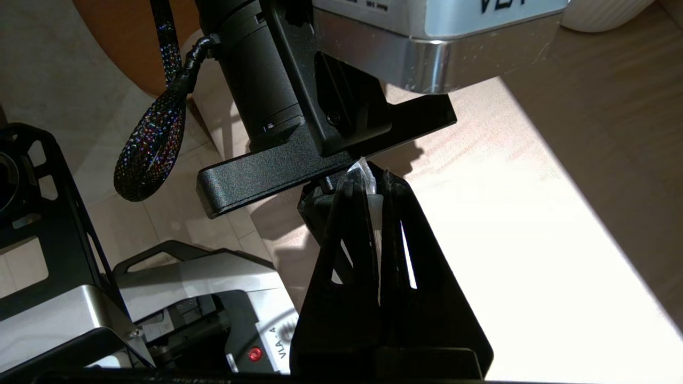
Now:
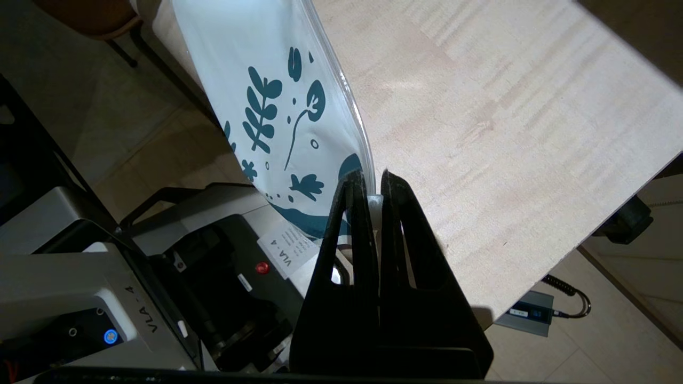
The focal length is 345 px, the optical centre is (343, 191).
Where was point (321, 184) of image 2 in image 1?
out of view
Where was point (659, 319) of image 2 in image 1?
out of view
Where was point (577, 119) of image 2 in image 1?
out of view
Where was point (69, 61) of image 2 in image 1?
[102, 69]
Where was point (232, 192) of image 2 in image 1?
[243, 265]
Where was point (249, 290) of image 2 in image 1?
[236, 374]
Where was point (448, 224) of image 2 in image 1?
out of view
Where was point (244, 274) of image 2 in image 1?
[234, 355]
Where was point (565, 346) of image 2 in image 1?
out of view
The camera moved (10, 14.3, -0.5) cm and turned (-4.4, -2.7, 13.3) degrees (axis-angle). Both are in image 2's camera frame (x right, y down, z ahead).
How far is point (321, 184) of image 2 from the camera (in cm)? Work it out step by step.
Same point in image 1: out of view, so can't triangulate
Depth by eye ≈ 15.1 cm
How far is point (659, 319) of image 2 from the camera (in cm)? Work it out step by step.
Same point in image 1: out of view, so can't triangulate
Depth by eye ≈ 81.8 cm
